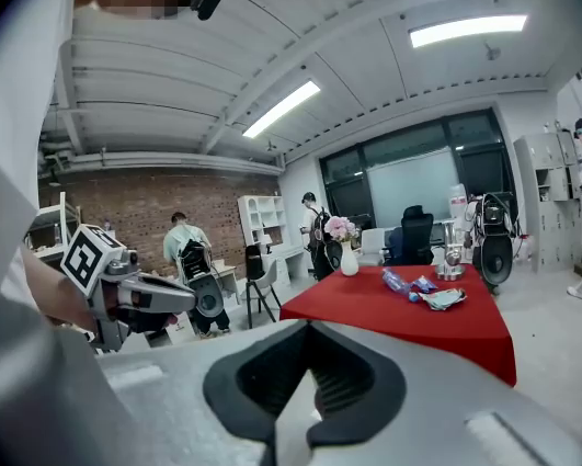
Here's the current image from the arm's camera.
range to pixel 230,185 = 3.22 m
range to pixel 388,115 = 2.22 m
range to pixel 387,254 = 2.21 m
